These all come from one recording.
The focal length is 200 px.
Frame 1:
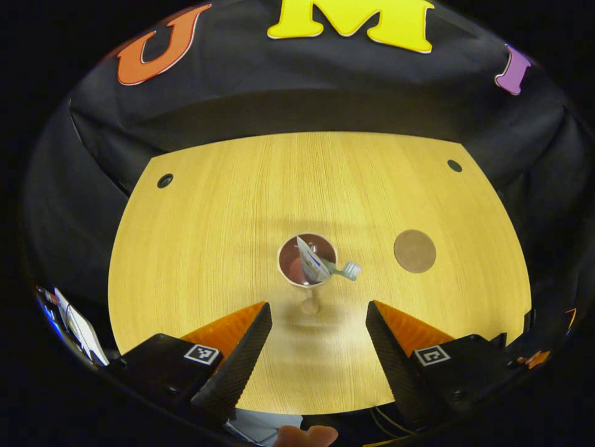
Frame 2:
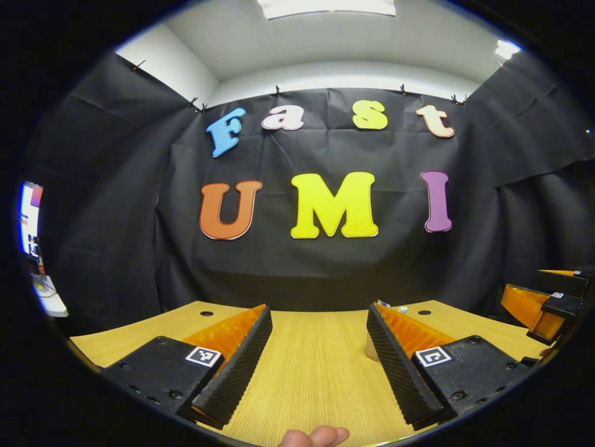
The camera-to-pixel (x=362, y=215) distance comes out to 58.8 cm.
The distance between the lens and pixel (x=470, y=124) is 47.9 cm.
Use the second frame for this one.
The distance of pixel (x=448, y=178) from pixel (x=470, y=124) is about 33.6 cm.
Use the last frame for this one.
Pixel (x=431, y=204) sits 55.1 cm from the camera.
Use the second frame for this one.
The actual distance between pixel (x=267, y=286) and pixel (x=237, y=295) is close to 11.8 cm.
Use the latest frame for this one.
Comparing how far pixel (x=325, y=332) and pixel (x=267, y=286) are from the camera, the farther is pixel (x=267, y=286).
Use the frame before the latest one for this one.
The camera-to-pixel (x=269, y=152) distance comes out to 45.3 cm.
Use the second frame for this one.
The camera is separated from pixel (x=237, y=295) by 59.2 cm.
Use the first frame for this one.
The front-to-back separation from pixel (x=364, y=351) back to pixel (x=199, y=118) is 18.4 cm.
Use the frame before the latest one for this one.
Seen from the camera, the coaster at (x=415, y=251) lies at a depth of 29.9 cm.
